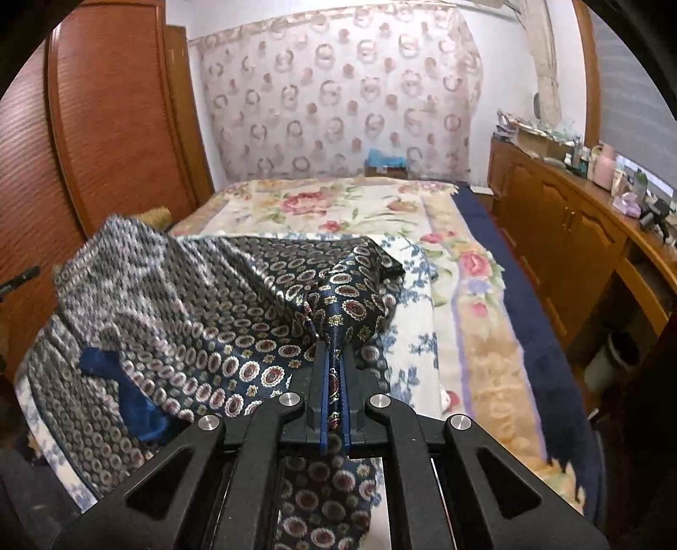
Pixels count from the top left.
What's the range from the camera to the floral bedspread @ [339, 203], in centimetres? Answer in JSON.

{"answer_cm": 118.0}

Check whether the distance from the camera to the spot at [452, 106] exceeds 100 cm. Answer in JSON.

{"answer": true}

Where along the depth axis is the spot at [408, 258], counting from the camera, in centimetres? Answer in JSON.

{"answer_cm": 33.3}

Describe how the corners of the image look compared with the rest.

The upper corners are cut off by a black, curved border, while the rest of the image is visible.

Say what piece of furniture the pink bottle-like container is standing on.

The wooden cabinet's countertop

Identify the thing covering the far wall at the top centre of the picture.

It is a pale curtain with a pattern of rings and dots.

